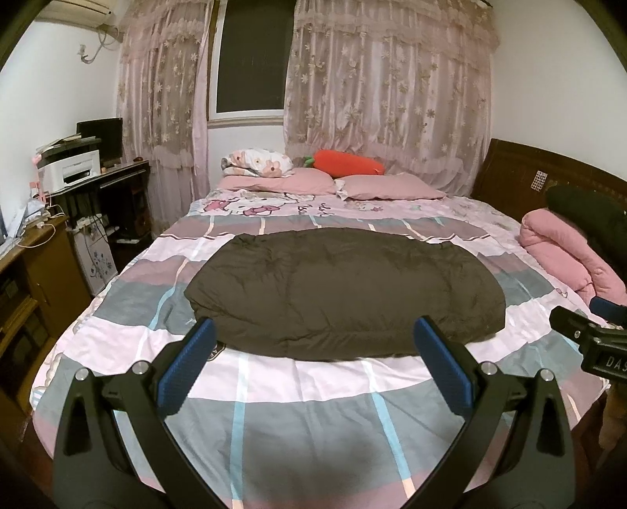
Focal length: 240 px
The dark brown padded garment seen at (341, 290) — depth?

377 mm

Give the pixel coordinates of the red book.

no red book in view

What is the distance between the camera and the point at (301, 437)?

244 mm

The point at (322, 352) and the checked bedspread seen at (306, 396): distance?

76 mm

